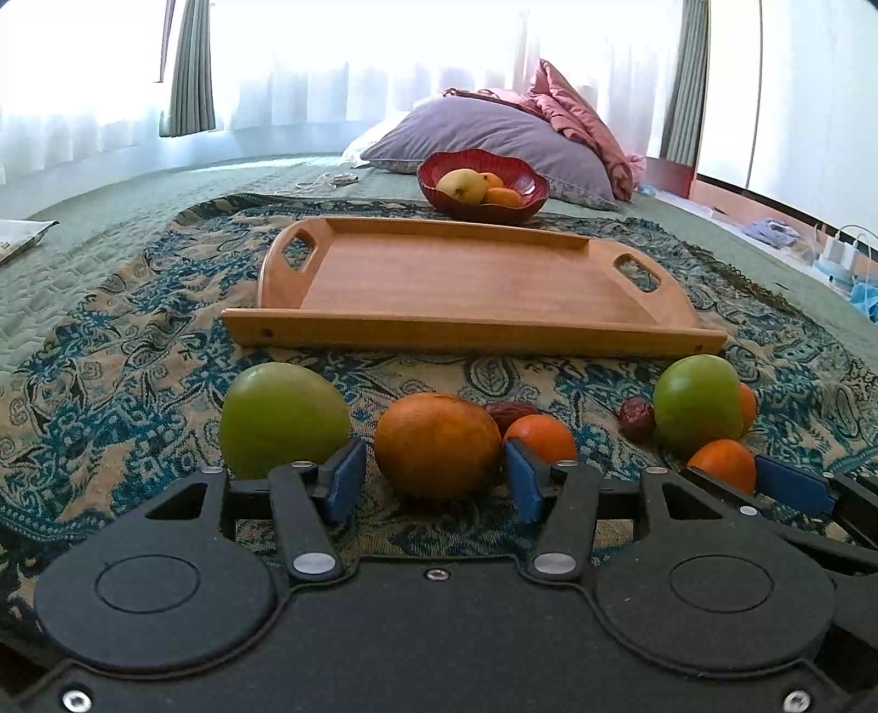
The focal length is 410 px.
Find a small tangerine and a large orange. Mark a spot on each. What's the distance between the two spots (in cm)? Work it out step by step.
Small tangerine: at (540, 436), depth ≈ 16.8 cm
Large orange: at (437, 444), depth ≈ 14.2 cm
Gap in the image plane ≈ 4.4 cm
Depth gap = 16.8 − 14.2 = 2.6 cm
Distance = √(gap in the image plane² + depth gap²) = √(4.4² + 2.6²) = 5.1 cm
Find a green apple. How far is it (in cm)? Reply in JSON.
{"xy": [283, 419], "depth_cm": 13.8}
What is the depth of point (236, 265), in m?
0.36
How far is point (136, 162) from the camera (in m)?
1.18
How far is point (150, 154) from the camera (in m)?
1.25
